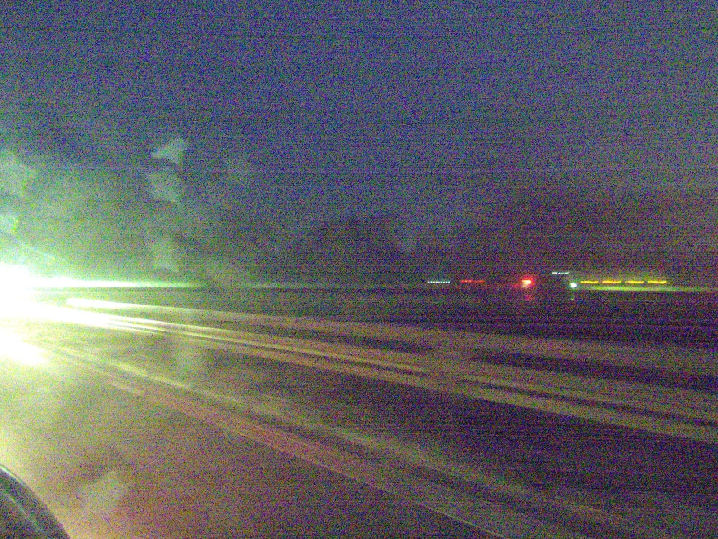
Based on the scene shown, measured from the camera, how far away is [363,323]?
47.5 ft

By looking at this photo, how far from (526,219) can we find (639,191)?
176cm

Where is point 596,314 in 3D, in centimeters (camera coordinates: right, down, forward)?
(386, 71, 715)

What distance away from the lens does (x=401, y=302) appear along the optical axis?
2647cm

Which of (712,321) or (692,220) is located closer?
(692,220)

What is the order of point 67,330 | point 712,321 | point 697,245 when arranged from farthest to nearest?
point 67,330 → point 712,321 → point 697,245

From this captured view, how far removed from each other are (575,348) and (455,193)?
3.46 m

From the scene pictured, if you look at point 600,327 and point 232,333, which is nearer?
point 600,327

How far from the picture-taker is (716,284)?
848 centimetres

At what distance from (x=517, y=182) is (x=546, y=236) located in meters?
1.32

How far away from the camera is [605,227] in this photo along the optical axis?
6.14 meters

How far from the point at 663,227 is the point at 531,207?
2.11 meters

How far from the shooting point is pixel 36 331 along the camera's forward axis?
37.3 feet

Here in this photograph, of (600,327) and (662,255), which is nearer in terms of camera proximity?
(600,327)

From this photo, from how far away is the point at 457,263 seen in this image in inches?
360

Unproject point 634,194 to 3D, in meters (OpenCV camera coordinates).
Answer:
(4.79, -1.26, 7.61)

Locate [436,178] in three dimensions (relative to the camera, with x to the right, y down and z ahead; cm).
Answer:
(144, -163, 821)

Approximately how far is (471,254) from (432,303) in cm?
1671

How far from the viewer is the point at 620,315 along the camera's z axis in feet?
23.0

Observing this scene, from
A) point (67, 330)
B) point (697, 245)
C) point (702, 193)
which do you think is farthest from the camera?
point (67, 330)

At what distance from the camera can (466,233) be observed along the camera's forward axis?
9156mm

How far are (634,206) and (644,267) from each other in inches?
39.6

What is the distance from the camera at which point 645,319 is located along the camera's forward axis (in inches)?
300
